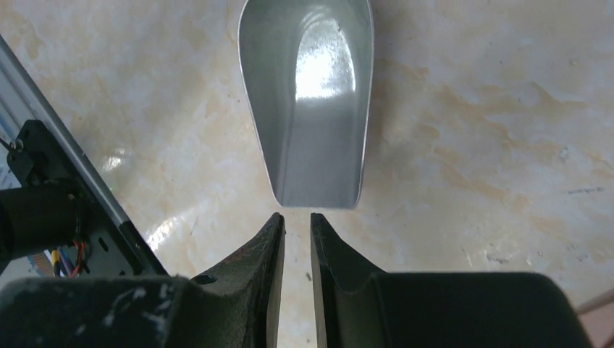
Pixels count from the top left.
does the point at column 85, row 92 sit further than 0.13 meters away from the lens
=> yes
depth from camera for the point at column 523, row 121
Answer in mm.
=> roughly 172 millimeters
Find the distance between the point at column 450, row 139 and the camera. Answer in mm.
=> roughly 186 millimeters
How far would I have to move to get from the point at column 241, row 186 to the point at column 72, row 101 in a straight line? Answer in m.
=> roughly 0.207 meters
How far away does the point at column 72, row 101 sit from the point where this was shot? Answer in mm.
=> roughly 305 millimeters
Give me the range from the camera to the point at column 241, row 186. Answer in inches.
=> roughly 9.7 inches
